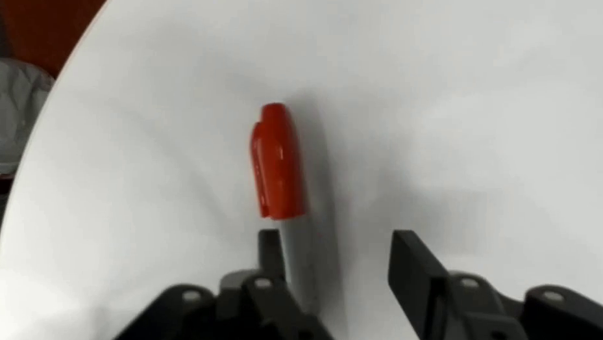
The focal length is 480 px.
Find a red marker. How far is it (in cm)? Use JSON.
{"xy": [274, 143], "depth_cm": 19.9}
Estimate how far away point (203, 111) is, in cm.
22.3
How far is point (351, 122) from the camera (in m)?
0.211
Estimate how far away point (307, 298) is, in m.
0.219
